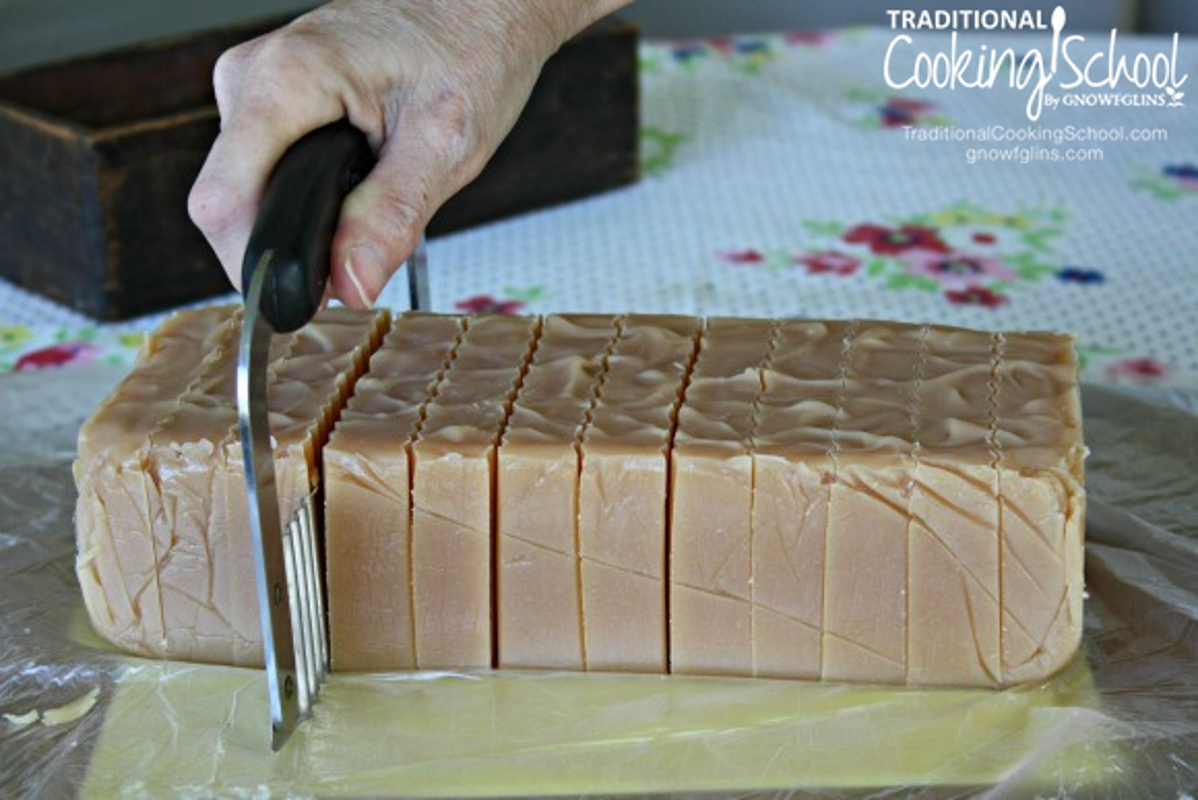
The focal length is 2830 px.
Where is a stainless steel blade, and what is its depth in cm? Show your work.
Pixel: (267, 515)
Opposite edges: (259, 263), (284, 743)
Span in the image = √((284 − 259)² + (743 − 263)²) = 481 px
Actual span ≈ 13.2 cm
Distance = focal length × actual span ÷ span in the image = 2830 × 13.2 ÷ 481 = 77.7 cm
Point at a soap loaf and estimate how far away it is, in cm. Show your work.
Pixel: (614, 499)
Opposite edges: (77, 474), (1077, 507)
Span in the image = √((1077 − 77)² + (507 − 474)²) = 1001 px
Actual span ≈ 29.2 cm
Distance = focal length × actual span ÷ span in the image = 2830 × 29.2 ÷ 1001 = 82.6 cm
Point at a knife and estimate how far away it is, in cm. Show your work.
Pixel: (288, 309)
Opposite edges: (275, 749), (306, 135)
Span in the image = √((306 − 275)² + (749 − 135)²) = 615 px
Actual span ≈ 16.9 cm
Distance = focal length × actual span ÷ span in the image = 2830 × 16.9 ÷ 615 = 77.8 cm
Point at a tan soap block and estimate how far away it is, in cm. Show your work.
Pixel: (868, 511)
Opposite edges: (864, 681), (876, 325)
Span in the image = √((876 − 864)² + (681 − 325)²) = 356 px
Actual span ≈ 10.2 cm
Distance = focal length × actual span ÷ span in the image = 2830 × 10.2 ÷ 356 = 81.1 cm
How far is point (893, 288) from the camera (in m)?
1.163
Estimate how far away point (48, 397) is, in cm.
104.8
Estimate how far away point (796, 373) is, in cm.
86.0
